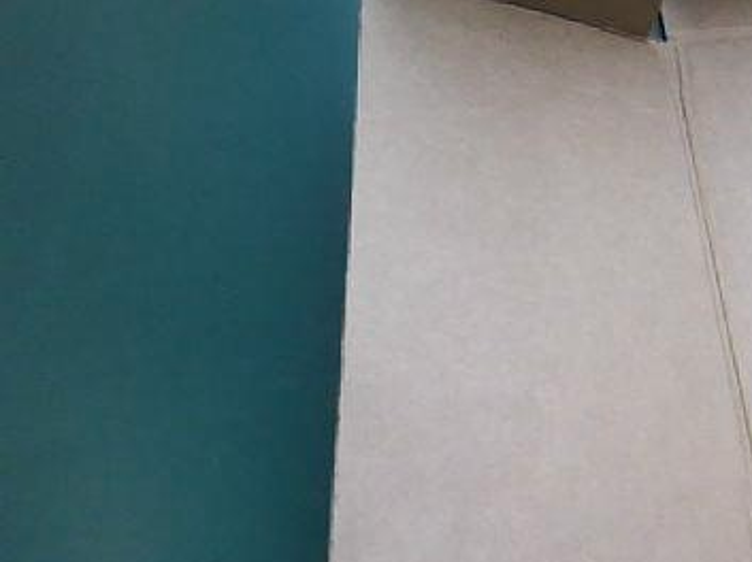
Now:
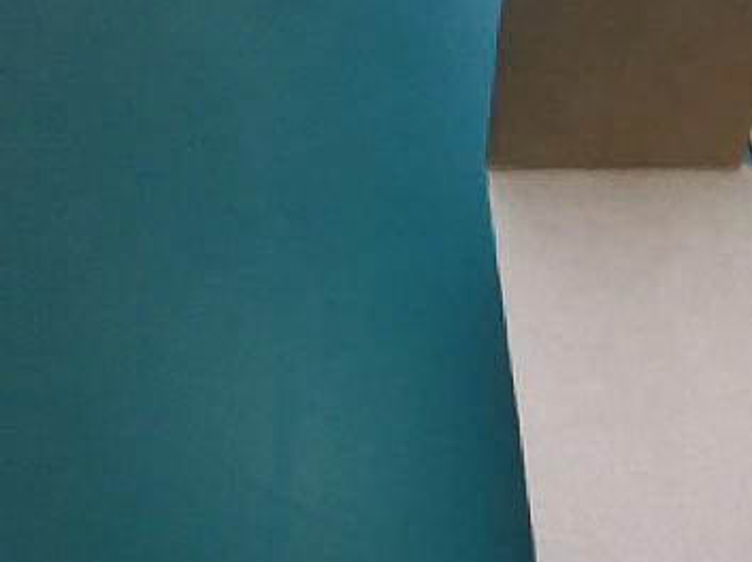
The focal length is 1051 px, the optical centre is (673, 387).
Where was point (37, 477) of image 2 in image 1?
out of view
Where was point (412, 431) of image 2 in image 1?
[218, 227]
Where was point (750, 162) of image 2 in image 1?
[659, 36]
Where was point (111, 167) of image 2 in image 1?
out of view
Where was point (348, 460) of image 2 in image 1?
[130, 246]
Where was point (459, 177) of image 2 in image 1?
out of view
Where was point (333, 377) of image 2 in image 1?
[133, 162]
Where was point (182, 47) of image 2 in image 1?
out of view
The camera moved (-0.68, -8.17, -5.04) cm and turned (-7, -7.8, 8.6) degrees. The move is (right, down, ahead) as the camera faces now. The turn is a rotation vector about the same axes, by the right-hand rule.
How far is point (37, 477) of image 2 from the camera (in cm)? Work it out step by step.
Same point in image 1: out of view, so can't triangulate
Depth ≈ 37.8 cm
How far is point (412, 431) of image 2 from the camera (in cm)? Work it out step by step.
Same point in image 1: (218, 227)
Lens distortion: small
With the camera's turn undone = (218, 227) rotated by (7, 7.8, -8.6) degrees = (344, 162)
Parallax in y = 162 - 431 = -269 px
Pixels from centre = 162 - 387 = -225 px
Depth = (focal length * move down - pixels from centre * move ahead) / parallax = (1051 * (-8.17) - (-225) * (-5.04)) / (-269) = (-8586.67 - 1134) / (-269) = -9720.67 / (-269) = 36.1 cm
